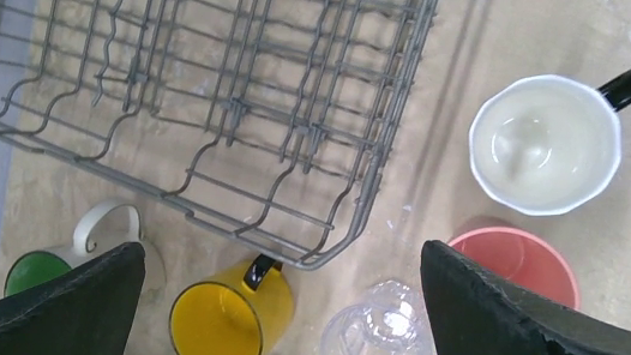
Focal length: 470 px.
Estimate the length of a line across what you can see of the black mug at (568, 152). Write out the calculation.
Actual size: about 7.8 cm
Edge pixels: (560, 75), (575, 206)
Size in pixels = sqrt((575 - 560)^2 + (206 - 75)^2) = 132 px
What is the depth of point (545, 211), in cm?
27.9
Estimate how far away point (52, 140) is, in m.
0.54
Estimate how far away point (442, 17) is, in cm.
39.4
